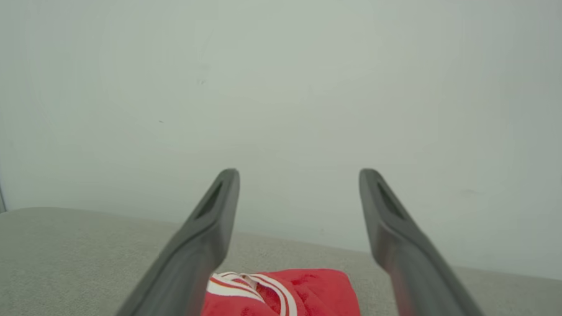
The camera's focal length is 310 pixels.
**Which is closest to the camera between the spot at pixel column 459, row 84 and the spot at pixel column 48, row 153?**
The spot at pixel column 459, row 84

**Which is the closer of the two, the spot at pixel column 428, row 215 or the spot at pixel column 258, row 270?**
The spot at pixel column 258, row 270

**how far away is the spot at pixel column 296, row 21 from the camera in this shot
(in millimetres)**
567 mm

**How much is the distance from the spot at pixel column 258, row 270 to the spot at pixel column 48, row 153 (millimetres)?**
752 mm

**Can you measure the spot at pixel column 275, row 172 to the spot at pixel column 428, row 215 (millimetres)?**
320 mm

**Taking the spot at pixel column 387, row 244 as the closer one, how much farther is the spot at pixel column 275, row 172 (millimetres)?**
568 mm

**What's the length of the vector from the spot at pixel column 387, row 244 to the spot at pixel column 296, row 21 (millimetres)?**
563 mm

